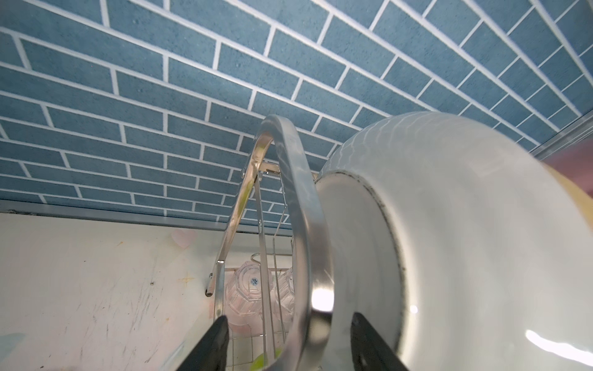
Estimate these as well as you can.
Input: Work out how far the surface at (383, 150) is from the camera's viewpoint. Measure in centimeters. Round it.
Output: 11 cm.
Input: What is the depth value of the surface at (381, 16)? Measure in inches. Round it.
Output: 11 in.
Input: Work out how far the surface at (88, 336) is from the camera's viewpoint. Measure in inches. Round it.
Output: 13 in.
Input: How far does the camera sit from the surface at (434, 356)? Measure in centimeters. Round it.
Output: 8 cm.
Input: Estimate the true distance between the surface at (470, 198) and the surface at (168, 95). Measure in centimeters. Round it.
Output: 37 cm.
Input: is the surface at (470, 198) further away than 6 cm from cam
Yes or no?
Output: Yes.
